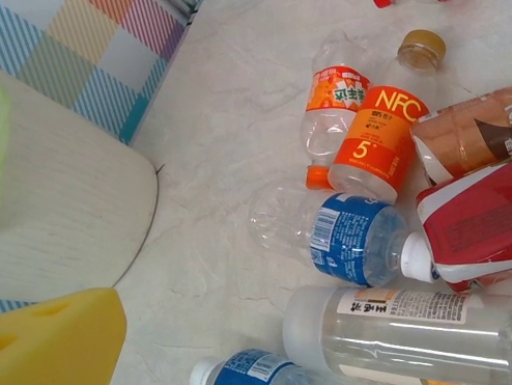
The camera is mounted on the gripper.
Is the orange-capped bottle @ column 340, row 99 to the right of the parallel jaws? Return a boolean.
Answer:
true
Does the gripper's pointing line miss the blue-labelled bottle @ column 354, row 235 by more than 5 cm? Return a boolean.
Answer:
true
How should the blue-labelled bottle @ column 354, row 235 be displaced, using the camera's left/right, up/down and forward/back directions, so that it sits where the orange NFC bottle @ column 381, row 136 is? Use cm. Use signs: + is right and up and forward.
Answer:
(2.4, 6.8, 3.4)
